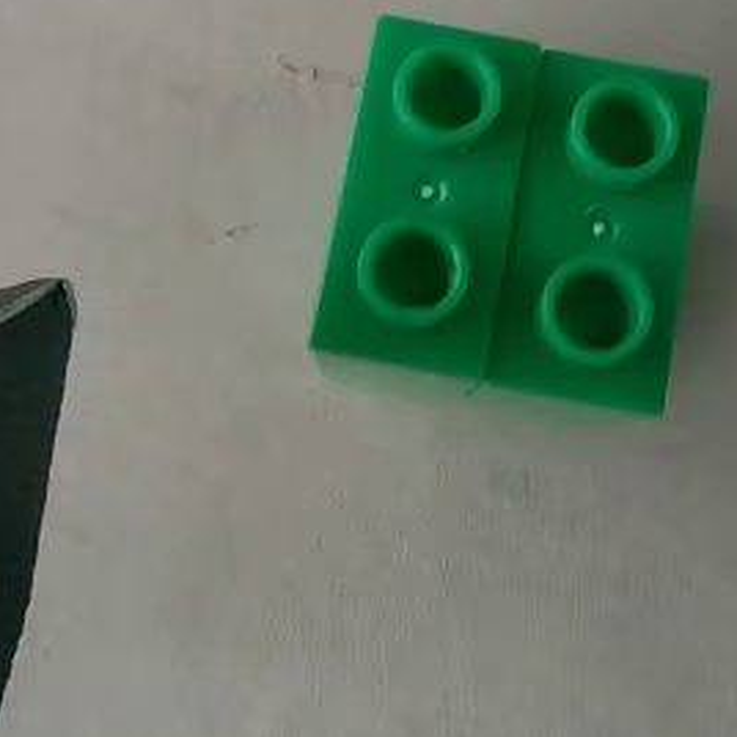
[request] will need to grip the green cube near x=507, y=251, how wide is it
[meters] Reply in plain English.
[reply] Edge to edge, the green cube near x=507, y=251 spans 0.032m.
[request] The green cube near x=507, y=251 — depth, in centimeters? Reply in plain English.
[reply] The green cube near x=507, y=251 is at a depth of 10.2cm.
